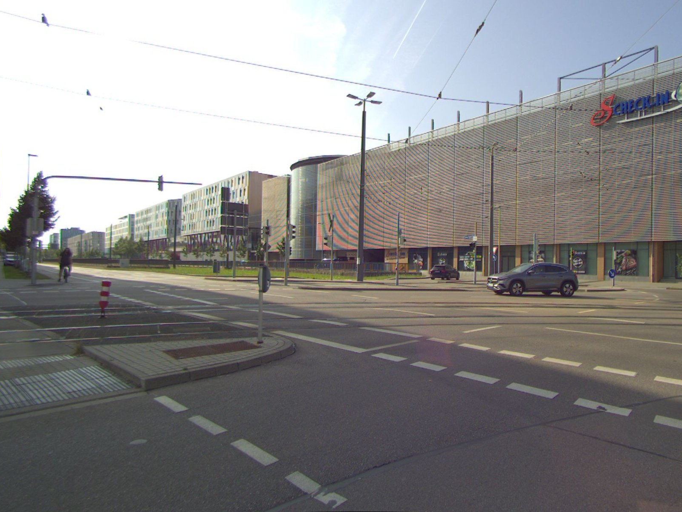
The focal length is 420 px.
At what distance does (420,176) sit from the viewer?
71255mm

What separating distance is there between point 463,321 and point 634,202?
158 feet

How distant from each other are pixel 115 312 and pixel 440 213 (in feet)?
205

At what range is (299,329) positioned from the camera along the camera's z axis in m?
8.09

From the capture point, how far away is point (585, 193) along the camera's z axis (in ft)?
165

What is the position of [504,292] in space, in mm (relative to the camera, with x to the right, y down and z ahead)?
(7795, 1670, 19635)

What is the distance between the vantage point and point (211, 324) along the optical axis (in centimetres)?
864

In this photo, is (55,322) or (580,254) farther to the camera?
(580,254)

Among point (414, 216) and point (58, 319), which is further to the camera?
point (414, 216)

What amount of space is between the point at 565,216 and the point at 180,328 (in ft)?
178

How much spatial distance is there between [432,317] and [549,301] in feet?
25.1

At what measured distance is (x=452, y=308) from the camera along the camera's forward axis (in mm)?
12162

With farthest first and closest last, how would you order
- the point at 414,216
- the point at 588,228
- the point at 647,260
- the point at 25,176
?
the point at 414,216 → the point at 588,228 → the point at 647,260 → the point at 25,176

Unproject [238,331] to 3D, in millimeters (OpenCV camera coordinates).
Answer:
(-1902, 1347, 7910)

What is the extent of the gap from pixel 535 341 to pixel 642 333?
111 inches

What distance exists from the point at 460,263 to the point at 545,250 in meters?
13.5

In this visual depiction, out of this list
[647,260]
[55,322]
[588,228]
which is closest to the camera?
[55,322]

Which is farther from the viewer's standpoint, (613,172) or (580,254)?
(580,254)

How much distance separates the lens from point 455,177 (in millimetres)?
65558

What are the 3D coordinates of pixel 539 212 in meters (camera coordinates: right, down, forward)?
(26.61, -5.58, 54.90)

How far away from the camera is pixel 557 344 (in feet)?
23.0

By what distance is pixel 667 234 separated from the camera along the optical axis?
4341 cm

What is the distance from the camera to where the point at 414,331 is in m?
7.94
